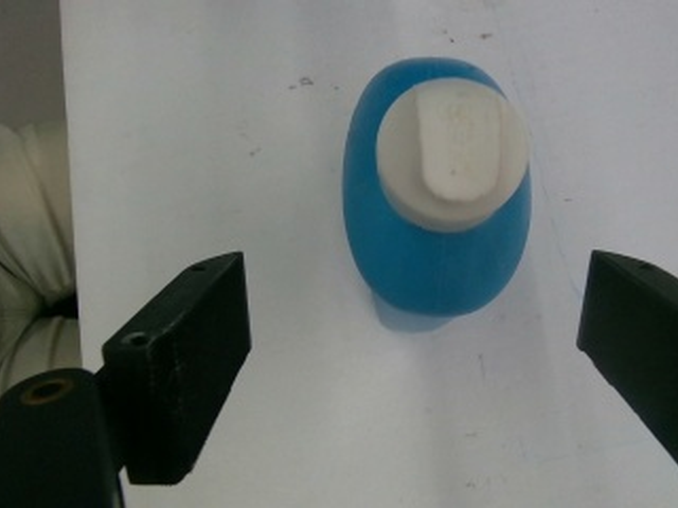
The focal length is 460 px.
[request] To slide the broad off-white cap located at (452, 142) away from the centre of the photo, which side of it should I push, right or left?
[reply] left
[request] Should a centred tool travel away from or towards the right side of the frame to grab the broad off-white cap located at (452, 142)?
[reply] towards
